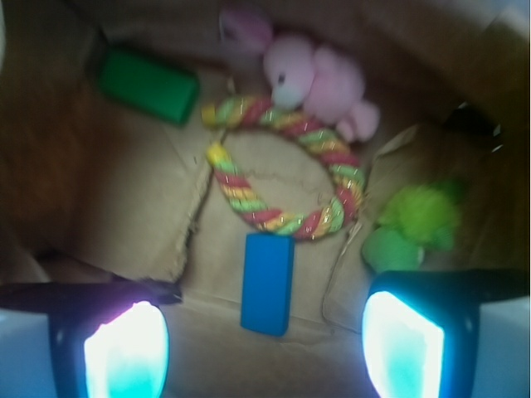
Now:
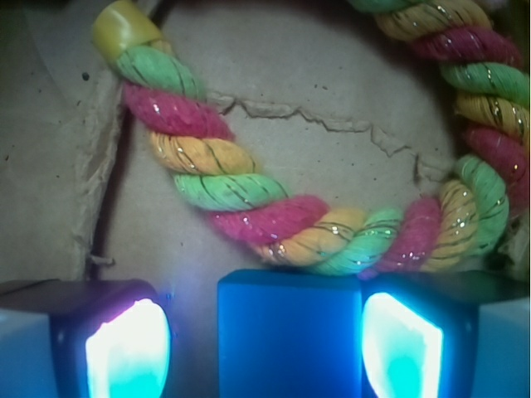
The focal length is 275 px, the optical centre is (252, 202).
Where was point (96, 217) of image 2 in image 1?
[199, 212]
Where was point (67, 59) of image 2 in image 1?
[187, 151]
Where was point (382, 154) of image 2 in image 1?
[305, 192]
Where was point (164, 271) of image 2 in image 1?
[223, 233]
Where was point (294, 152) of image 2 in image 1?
[272, 191]
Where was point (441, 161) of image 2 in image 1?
[329, 196]
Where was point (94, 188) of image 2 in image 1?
[200, 202]
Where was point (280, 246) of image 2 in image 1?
[264, 224]
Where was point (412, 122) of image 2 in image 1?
[318, 180]
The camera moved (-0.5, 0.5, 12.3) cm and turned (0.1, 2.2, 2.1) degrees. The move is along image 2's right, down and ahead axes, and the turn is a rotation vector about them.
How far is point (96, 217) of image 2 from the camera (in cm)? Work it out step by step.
In image 1: (199, 212)
Lens distortion: small
With the camera's turn undone = (199, 212) rotated by (-0.1, -2.2, -2.1) degrees = (188, 215)
Parallax in x = 188 - 96 = 92 px
Pixels from centre = 188 - 252 = -64 px
Depth = (focal length * move right - pixels from centre * move ahead) / parallax = (275 * (-0.5) - (-64) * 12.3) / 92 = (-137.5 - (-787.2)) / 92 = 649.7 / 92 = 7.1 cm
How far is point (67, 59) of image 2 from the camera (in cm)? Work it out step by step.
In image 1: (187, 151)
Lens distortion: too large to triangulate
Depth by eye ≈ 7.0 cm
